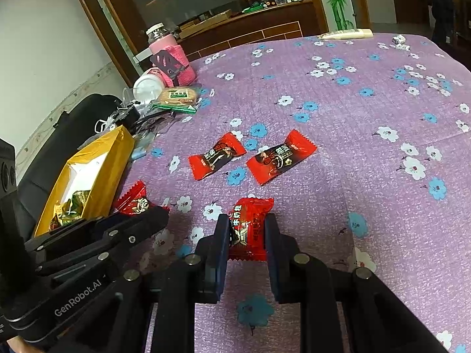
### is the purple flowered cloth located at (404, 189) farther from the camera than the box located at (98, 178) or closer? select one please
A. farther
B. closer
B

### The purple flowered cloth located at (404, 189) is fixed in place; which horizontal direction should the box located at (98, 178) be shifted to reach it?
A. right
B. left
A

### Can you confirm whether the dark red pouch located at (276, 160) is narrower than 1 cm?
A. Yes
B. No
B

